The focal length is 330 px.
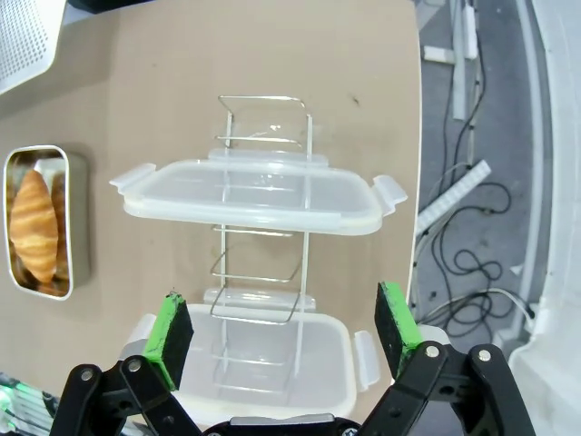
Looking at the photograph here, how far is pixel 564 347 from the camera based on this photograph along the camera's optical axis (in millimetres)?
1044

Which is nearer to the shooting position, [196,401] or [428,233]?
[196,401]

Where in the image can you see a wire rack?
(264,109)

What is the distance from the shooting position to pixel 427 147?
4.406ft

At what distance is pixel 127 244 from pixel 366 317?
0.301 m

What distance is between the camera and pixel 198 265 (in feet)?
1.210

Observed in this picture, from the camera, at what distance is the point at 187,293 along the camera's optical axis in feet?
1.222

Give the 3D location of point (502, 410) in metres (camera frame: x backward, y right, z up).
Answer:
(-0.064, 0.054, -0.049)

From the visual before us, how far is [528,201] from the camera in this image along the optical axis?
1.336 metres

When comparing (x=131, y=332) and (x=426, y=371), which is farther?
(x=131, y=332)

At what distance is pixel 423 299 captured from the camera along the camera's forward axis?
56.95 inches

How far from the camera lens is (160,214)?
217mm

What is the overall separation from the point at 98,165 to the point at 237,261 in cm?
21.5

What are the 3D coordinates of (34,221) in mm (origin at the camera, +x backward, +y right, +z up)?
(-323, -326, 3)

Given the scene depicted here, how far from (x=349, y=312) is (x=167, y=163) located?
273mm

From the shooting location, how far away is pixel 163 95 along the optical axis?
0.351 metres

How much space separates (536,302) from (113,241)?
1.832m
